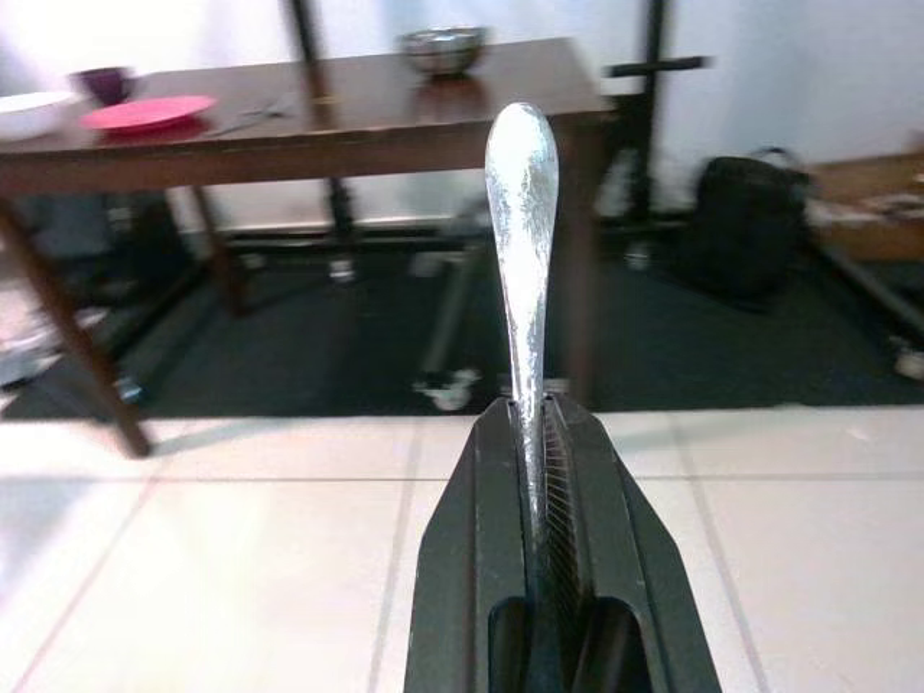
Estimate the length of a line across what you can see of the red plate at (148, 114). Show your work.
Real size ≈ 19.3 cm
Edges: (83, 124), (211, 105)
Apparent size = √((211 − 83)² + (124 − 105)²) = 129 px
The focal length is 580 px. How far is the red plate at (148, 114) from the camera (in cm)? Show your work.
Distance from the camera = focal length × real size / apparent size = 580 × 19.3 / 129 = 86.8 cm
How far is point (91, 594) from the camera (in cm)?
94.2
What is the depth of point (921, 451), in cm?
100.6
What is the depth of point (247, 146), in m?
0.790
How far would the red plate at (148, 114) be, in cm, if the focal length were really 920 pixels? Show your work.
Distance from the camera = focal length × real size / apparent size = 920 × 19.3 / 129 = 137.6 cm
